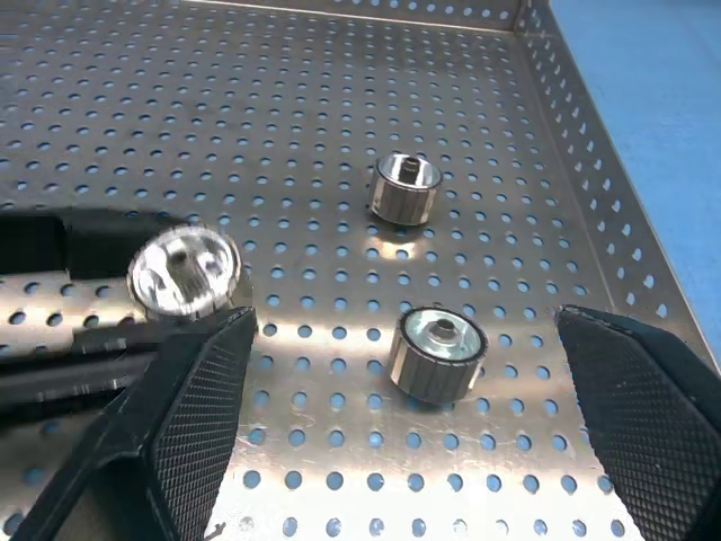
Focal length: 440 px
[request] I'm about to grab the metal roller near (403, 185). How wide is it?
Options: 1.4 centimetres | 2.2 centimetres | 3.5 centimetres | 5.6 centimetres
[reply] 3.5 centimetres
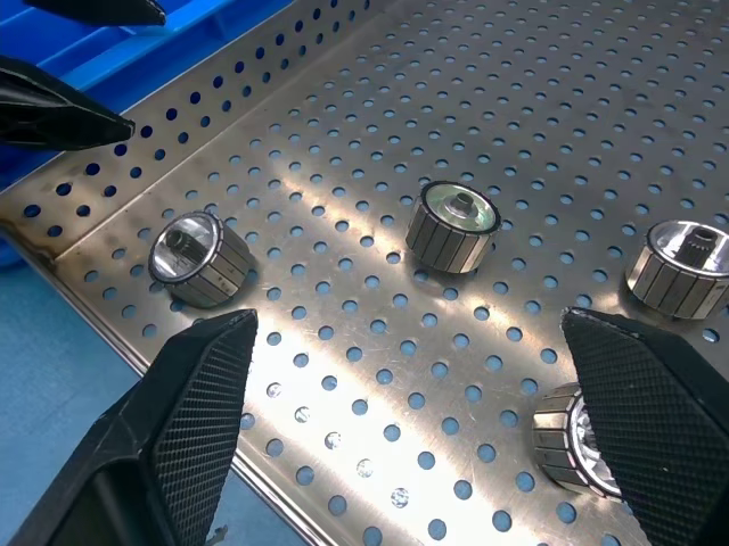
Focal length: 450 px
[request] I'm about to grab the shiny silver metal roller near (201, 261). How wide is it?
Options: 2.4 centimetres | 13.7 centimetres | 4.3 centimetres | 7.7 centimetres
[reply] 4.3 centimetres
